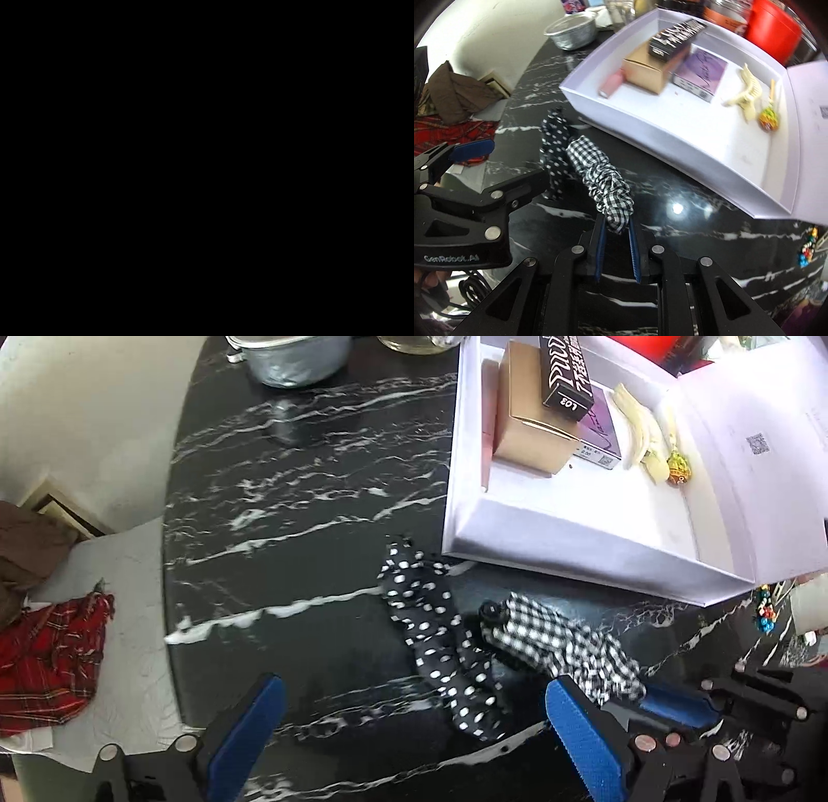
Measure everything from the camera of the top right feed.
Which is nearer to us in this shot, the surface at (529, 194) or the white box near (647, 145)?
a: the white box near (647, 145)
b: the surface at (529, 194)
b
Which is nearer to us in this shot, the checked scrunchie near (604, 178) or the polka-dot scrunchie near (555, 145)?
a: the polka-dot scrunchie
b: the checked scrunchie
b
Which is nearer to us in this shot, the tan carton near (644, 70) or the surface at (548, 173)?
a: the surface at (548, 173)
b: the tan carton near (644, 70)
a
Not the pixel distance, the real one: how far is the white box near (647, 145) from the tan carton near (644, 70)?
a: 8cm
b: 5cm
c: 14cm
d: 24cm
a
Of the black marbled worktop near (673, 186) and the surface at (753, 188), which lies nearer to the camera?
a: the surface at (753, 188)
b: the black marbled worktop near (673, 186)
a
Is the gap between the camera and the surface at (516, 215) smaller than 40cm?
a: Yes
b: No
a
